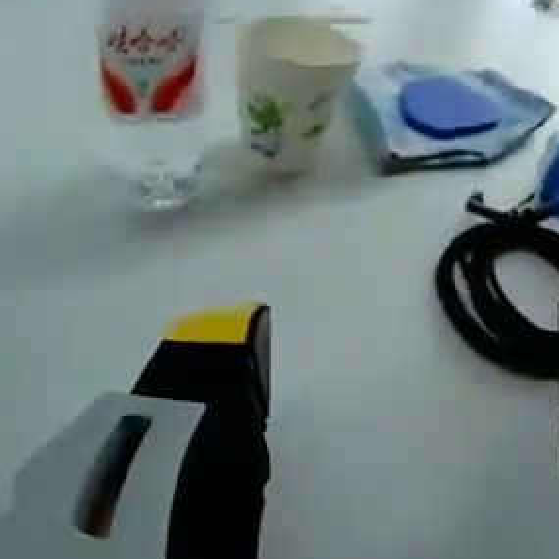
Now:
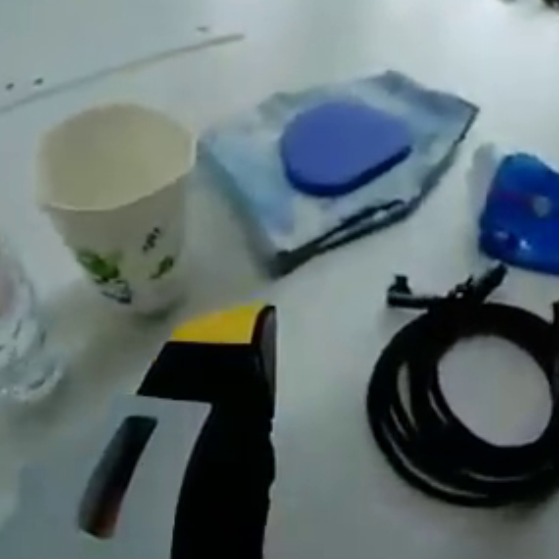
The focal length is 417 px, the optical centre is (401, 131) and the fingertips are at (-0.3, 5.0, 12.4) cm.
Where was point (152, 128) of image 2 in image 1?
[330, 36]
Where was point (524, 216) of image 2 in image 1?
out of view
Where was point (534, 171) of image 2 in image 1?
out of view
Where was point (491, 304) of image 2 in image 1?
[543, 228]
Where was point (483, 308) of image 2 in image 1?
[536, 230]
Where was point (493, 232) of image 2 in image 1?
[551, 192]
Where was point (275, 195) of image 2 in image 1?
[392, 123]
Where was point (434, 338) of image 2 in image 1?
[494, 243]
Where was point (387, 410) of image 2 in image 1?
[451, 280]
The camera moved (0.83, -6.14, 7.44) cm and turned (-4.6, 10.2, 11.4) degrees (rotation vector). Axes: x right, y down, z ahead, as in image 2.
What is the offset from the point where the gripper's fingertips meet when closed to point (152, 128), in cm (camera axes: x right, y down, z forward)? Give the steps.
Same point in image 1: (330, 36)
Lens distortion: large, but it mostly cancels out here
With the camera's turn undone = (330, 36) rotated by (4.6, -10.2, -11.4) degrees = (226, 19)
Disparity in y = 19 - 128 = -109 px
Pixels from centre = 19 - 131 = -112 px
Depth = (focal length × move down - pixels from centre × move ahead) / disparity = (417 × (-6.14) - (-112) × 7.44) / (-109) = (-2560.38 - (-833.28)) / (-109) = -1727.1 / (-109) = 15.8 cm
Right of the camera ≈ -10.8 cm
Down from the camera ≈ -0.1 cm
From the fingertips = (right, down, depth) - fingertips = (-10.8, -0.1, 15.8) - (-0.3, 5.0, 12.4) = (-10.5, -5.1, 3.4) cm
If I closed now, would that point be between the fingertips? no
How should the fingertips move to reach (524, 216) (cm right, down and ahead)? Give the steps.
Same point in image 1: out of view, so can't triangulate
Depth ≈ 26.7 cm
Right of the camera ≈ 8.3 cm
Down from the camera ≈ 5.7 cm
From the fingertips = (right, down, depth) - fingertips = (8.3, 5.7, 26.7) - (-0.3, 5.0, 12.4) = (8.6, 0.7, 14.3) cm
If I closed now, would that point be between the fingertips? no
